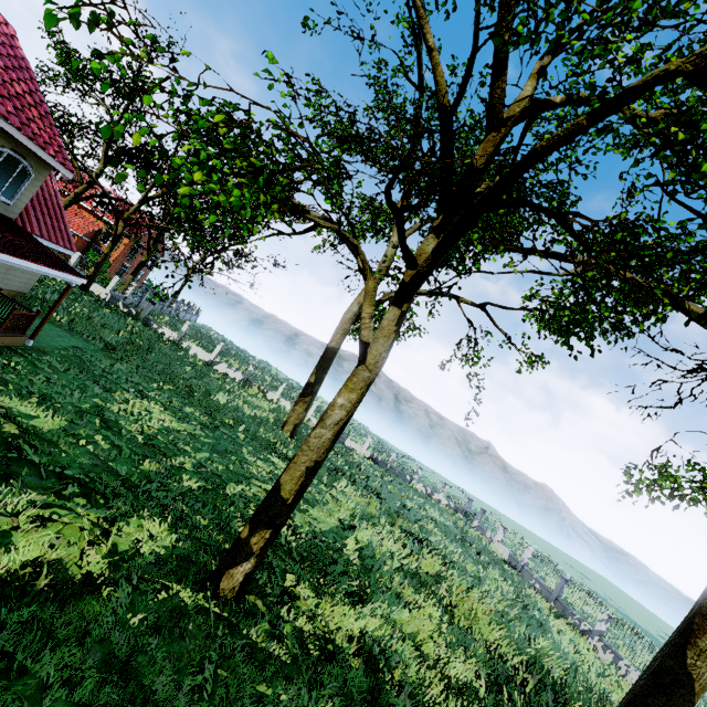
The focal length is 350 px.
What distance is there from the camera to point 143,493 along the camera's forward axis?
356 inches

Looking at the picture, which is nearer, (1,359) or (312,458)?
(312,458)

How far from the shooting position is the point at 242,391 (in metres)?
26.6

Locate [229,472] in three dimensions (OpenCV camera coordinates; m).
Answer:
(-4.69, 4.48, 13.34)

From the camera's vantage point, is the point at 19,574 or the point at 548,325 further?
the point at 548,325

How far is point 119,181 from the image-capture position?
4.50 metres

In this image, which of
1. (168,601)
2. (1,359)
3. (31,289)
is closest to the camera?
(168,601)

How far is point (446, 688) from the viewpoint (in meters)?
8.86

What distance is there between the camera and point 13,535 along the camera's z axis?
19.9 ft

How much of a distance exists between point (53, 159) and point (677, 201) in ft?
62.6

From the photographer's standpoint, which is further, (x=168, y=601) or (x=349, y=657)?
(x=349, y=657)

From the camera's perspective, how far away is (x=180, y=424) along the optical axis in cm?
1484

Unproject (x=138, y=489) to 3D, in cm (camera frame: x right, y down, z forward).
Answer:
(-550, 349, 905)

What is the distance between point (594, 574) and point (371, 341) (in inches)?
3566

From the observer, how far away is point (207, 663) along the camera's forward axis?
5.82 meters

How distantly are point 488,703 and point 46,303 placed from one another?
25110 millimetres

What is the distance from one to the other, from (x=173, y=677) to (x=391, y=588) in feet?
25.0

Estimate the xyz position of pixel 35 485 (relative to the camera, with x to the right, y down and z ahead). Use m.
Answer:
(-6.59, 2.74, 7.34)

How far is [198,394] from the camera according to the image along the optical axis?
19.4 metres

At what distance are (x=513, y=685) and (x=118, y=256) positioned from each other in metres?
49.3

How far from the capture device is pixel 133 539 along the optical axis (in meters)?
7.52

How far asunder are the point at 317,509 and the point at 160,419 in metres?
7.50

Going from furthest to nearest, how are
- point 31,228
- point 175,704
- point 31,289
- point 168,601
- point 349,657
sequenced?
point 31,289 > point 31,228 > point 349,657 > point 168,601 > point 175,704
